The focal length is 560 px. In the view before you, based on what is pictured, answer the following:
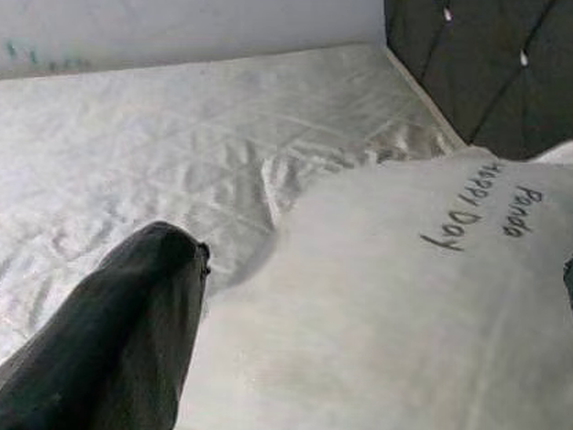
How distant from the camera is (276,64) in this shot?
50.44 inches

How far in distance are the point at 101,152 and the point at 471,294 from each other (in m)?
0.784

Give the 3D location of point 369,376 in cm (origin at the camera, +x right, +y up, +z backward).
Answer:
(4.7, -9.1, -31.0)

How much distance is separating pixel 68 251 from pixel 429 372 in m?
0.575

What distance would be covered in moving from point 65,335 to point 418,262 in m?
0.339

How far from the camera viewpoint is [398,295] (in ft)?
1.182

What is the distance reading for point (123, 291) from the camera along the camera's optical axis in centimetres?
7.6

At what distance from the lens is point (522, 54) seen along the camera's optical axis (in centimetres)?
65.9

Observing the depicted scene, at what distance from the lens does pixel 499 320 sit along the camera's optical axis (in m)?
0.335

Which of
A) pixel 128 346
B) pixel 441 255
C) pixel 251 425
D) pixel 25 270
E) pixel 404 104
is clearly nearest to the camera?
pixel 128 346

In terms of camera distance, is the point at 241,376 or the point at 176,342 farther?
the point at 241,376

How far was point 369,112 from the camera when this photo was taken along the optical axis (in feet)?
3.371

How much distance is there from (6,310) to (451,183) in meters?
0.509

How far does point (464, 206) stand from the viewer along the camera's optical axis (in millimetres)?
444

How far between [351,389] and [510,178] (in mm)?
273

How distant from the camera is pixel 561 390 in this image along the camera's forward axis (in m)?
0.303

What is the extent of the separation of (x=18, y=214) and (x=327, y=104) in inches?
21.73

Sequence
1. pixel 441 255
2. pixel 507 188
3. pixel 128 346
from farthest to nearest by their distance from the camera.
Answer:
pixel 507 188, pixel 441 255, pixel 128 346

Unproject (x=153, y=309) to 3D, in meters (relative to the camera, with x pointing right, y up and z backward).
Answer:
(-0.018, -0.013, -0.078)

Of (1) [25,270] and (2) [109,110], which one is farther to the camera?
(2) [109,110]

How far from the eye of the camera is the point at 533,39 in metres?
0.629

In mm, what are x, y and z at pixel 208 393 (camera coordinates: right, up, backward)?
(-45, -106, -340)

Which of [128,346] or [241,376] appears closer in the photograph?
[128,346]
